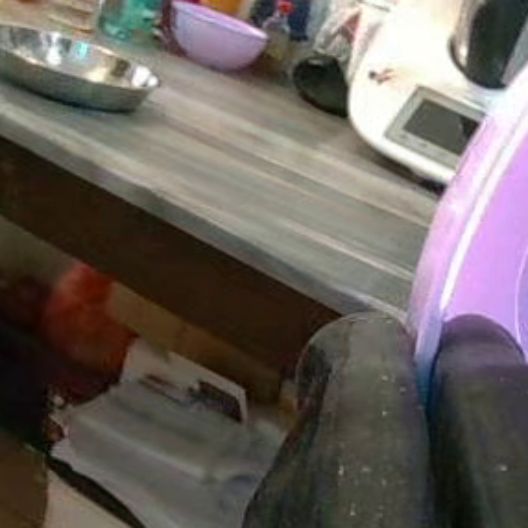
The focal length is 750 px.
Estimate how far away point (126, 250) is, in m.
0.51
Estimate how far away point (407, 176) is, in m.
0.79
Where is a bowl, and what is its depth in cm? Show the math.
Pixel: (220, 41)
Opposite edges: (172, 23), (256, 56)
Size in pixels = sqrt((256 - 172)**2 + (56 - 23)**2) = 90 px
Real size ~ 11.1 cm
Distance from the camera = focal length * real size / size in pixels = 750 * 11.1 / 90 = 92.5 cm
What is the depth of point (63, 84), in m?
0.58
